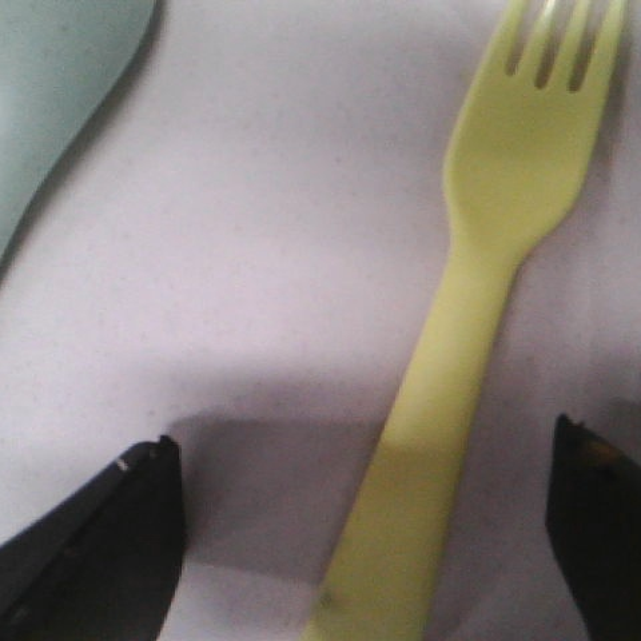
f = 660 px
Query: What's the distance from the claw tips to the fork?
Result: 7cm away.
